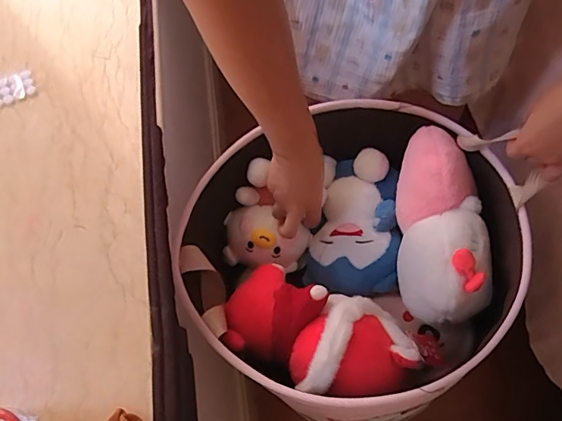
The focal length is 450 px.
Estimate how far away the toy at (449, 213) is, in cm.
51.0
